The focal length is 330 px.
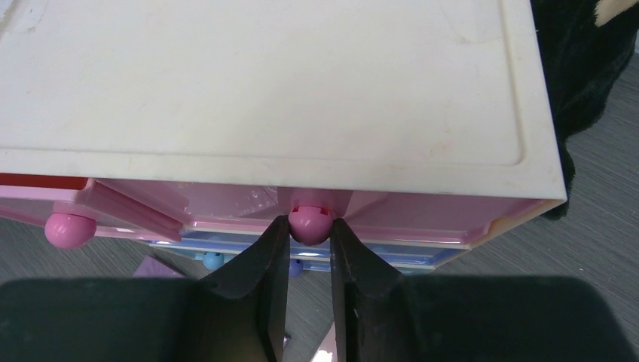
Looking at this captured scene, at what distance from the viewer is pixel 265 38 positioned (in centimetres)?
12.2

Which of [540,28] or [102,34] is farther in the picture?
[540,28]

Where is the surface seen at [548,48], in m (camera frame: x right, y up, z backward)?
(0.175, 0.102, -0.242)

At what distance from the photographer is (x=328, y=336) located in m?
0.29

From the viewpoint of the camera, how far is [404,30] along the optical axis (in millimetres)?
117

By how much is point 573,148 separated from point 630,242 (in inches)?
4.02

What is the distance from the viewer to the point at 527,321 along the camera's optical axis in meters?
0.03

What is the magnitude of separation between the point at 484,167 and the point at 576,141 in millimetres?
337

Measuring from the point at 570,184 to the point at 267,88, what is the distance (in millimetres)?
334

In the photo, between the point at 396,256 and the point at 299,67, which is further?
the point at 396,256

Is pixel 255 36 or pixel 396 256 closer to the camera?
pixel 255 36

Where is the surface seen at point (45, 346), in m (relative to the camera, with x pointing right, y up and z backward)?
(-0.025, -0.015, -0.030)

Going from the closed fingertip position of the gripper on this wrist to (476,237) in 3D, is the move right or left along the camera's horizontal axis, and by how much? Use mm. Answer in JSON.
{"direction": "right", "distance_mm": 71}

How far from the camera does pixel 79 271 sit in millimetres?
351

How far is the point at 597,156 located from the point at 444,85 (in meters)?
0.34

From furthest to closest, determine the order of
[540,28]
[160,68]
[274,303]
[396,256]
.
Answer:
[540,28] > [396,256] > [160,68] > [274,303]

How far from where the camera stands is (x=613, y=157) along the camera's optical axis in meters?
0.33

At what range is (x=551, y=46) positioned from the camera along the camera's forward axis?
0.790 ft

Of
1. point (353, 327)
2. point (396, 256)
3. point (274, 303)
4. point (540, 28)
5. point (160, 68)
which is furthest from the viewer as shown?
point (540, 28)

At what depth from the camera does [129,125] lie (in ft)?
0.37

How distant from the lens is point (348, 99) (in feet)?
0.36

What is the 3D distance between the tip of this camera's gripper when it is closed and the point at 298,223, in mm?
20

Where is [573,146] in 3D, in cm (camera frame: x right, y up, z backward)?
(27.2, 4.0, -34.0)

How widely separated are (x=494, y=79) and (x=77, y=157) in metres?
0.14

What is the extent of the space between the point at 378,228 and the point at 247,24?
0.10 meters

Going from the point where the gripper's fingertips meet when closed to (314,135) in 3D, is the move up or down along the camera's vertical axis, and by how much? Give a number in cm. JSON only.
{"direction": "up", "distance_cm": 3.4}

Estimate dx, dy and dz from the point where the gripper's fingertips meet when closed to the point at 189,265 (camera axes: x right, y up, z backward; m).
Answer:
(-0.128, -0.066, -0.189)
